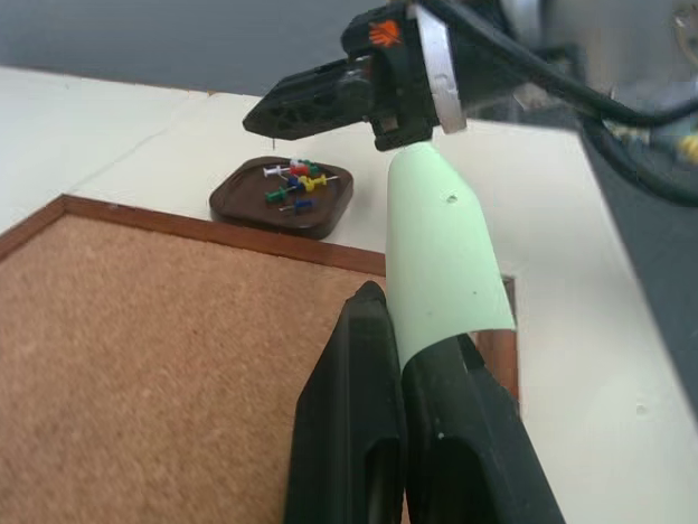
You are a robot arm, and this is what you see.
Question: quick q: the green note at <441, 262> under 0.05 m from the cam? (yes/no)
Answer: No.

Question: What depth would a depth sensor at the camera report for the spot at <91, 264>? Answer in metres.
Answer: Roughly 0.243 m.

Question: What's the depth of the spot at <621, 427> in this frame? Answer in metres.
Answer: Roughly 0.186 m.

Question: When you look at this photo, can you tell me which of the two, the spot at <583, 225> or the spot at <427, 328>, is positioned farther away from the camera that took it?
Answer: The spot at <583, 225>.

